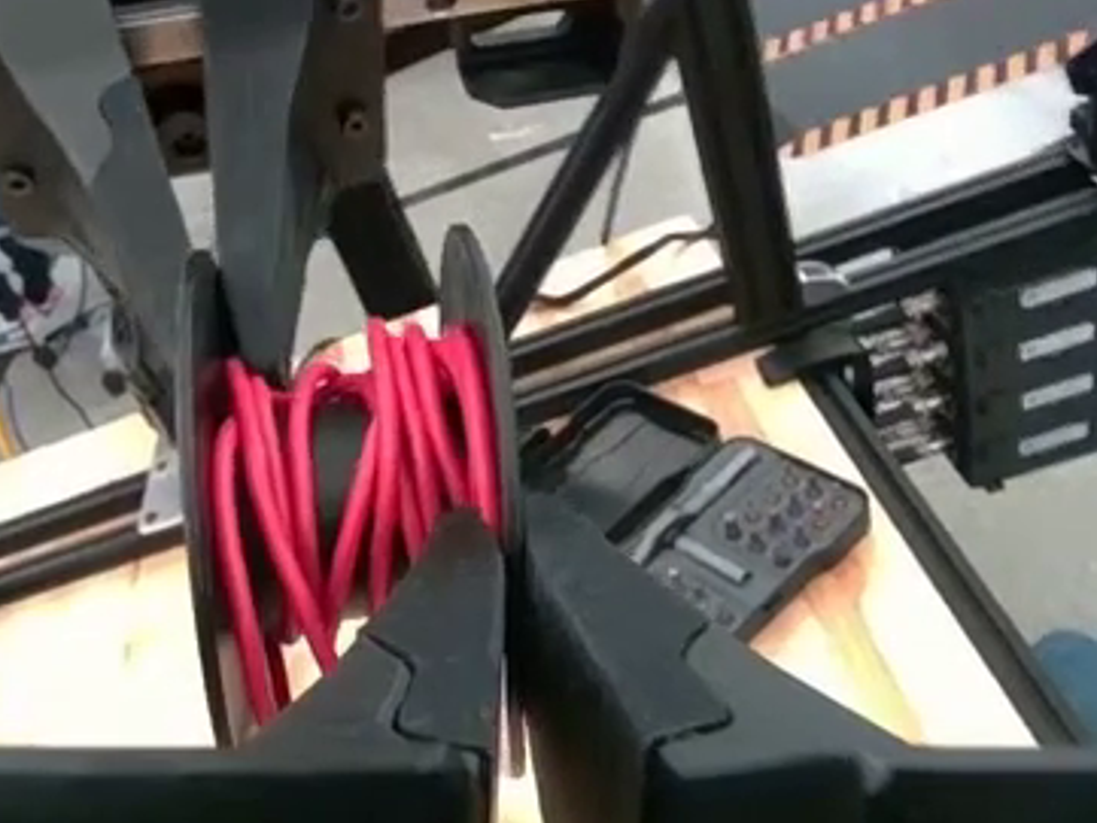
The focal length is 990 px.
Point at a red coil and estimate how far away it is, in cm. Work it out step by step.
Location: (426, 463)
Edges: (217, 546), (495, 479)
Apparent span = √((495 - 217)² + (546 - 479)²) = 286 px
Physical span ≈ 3.2 cm
Distance = focal length × physical span / apparent span = 990 × 3.2 / 286 = 11.1 cm
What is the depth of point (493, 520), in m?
0.101
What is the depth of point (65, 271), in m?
3.101
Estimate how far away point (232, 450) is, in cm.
11.8
